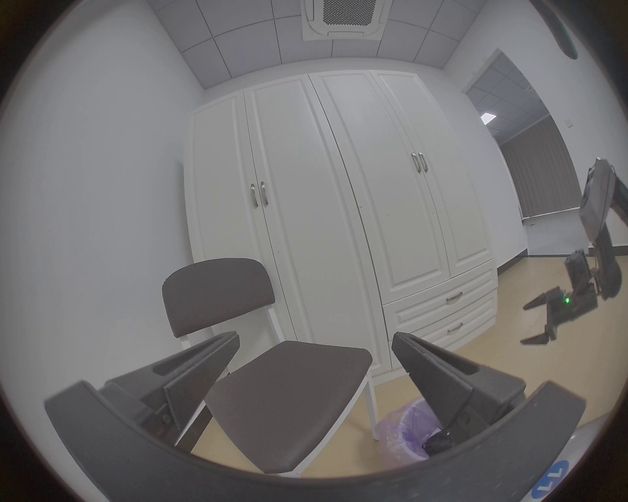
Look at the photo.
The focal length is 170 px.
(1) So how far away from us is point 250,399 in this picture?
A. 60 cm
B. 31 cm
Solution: B. 31 cm
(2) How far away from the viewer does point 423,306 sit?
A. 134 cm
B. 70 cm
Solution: B. 70 cm
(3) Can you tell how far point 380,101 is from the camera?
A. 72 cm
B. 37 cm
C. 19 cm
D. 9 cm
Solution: A. 72 cm
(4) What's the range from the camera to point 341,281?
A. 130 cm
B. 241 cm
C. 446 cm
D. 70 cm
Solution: D. 70 cm
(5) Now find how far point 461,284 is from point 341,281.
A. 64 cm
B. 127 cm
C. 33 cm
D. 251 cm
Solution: A. 64 cm
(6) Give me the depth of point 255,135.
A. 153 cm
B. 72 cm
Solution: B. 72 cm
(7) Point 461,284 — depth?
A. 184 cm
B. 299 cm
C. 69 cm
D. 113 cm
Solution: C. 69 cm
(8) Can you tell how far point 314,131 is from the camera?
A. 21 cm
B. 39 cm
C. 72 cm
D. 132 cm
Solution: C. 72 cm
